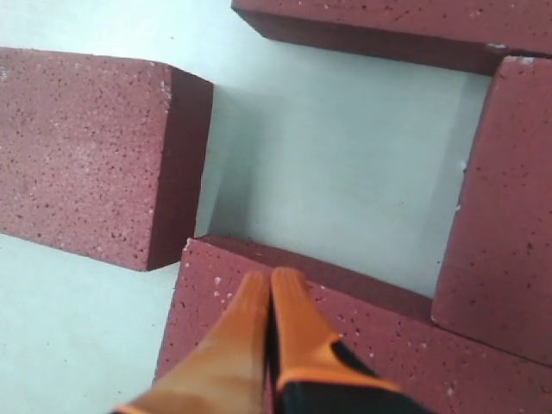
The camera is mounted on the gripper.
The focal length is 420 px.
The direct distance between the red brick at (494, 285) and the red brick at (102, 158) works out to 0.212 metres.
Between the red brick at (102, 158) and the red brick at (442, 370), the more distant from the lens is the red brick at (102, 158).
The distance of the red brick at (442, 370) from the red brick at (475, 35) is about 0.142 metres.
